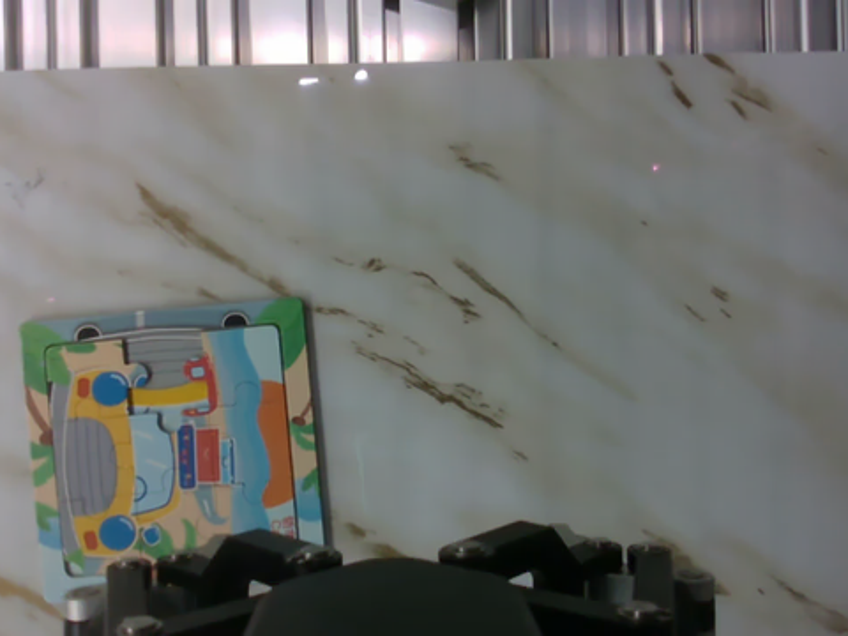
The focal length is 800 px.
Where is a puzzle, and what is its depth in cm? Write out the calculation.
Pixel: (170, 394)
Opposite edges: (35, 462), (314, 435)
Apparent span = sqrt((314 - 35)^2 + (462 - 435)^2) = 280 px
True span ≈ 14.6 cm
Depth = focal length * true span / apparent span = 800 * 14.6 / 280 = 41.7 cm
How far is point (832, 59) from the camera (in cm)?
42.8
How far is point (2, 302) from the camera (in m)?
0.42
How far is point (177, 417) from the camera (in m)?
0.42
